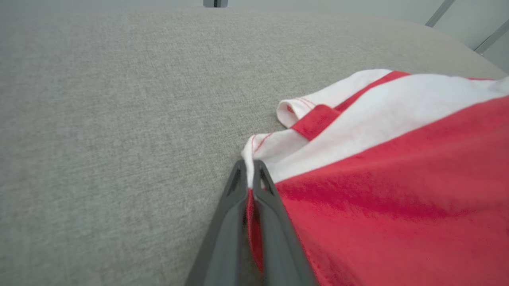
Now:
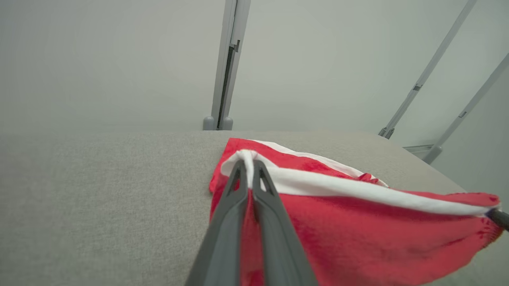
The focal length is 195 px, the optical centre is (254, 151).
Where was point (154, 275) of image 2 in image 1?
[129, 270]
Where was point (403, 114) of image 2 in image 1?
[449, 11]
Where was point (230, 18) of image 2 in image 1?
out of view
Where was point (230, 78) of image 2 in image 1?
out of view
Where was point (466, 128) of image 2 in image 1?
out of view
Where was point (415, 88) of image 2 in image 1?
out of view
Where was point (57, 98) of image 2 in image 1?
out of view
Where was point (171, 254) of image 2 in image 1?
[163, 218]
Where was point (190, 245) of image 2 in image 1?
[202, 194]
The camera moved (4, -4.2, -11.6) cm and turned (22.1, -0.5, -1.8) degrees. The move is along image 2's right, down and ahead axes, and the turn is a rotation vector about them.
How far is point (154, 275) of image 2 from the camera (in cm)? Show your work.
Same point in image 1: (129, 270)
Lens distortion: small
Without the rotation = (129, 270) rotated by (-22.1, 0.5, 1.8) degrees = (72, 406)
Disparity in y = 406 - 275 = 131 px
Pixels from centre = 406 - 151 = 255 px
Depth = (focal length * move down - pixels from centre * move ahead) / disparity = (195 * (-4.2) - 255 * (-11.6)) / 131 = (-819 - (-2958)) / 131 = 2139 / 131 = 16.3 cm
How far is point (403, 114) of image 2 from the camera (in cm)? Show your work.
Same point in image 1: (449, 11)
Lens distortion: too large to triangulate
Depth by eye: about 105.9 cm
